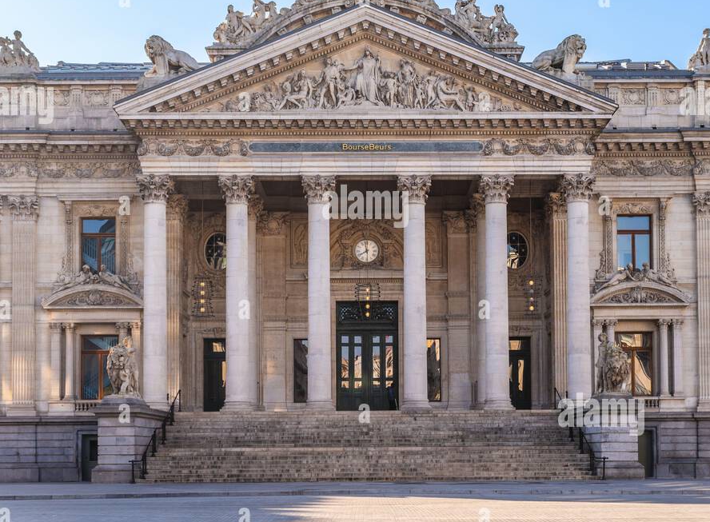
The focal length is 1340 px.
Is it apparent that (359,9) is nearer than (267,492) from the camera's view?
No

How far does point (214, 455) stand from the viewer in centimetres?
4290

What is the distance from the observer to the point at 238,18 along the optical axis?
54.8m

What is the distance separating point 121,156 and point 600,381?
20248 mm

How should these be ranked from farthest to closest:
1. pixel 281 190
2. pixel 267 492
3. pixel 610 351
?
pixel 281 190 → pixel 610 351 → pixel 267 492

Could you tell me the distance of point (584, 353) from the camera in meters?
48.6

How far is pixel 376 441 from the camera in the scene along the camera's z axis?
4467 cm

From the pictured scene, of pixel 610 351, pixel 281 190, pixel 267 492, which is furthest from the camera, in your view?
pixel 281 190

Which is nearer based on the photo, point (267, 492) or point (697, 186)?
point (267, 492)

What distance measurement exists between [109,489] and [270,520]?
13952mm

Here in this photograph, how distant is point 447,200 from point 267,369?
10.0m

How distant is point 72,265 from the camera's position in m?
52.0

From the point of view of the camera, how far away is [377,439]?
44857 mm

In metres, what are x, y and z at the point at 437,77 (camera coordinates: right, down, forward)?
(3.04, -6.74, 49.02)

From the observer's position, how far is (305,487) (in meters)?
37.1

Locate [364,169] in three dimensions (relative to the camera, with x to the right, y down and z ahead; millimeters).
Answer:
(336, -3331, 48898)

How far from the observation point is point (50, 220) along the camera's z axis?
5211 cm

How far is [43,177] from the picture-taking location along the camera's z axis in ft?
171

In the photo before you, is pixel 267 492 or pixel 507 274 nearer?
pixel 267 492

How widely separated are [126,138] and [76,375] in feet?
30.6

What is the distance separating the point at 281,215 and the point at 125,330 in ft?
27.2

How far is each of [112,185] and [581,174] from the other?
17937mm

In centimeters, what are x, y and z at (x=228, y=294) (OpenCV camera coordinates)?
(-458, 121, 4849)
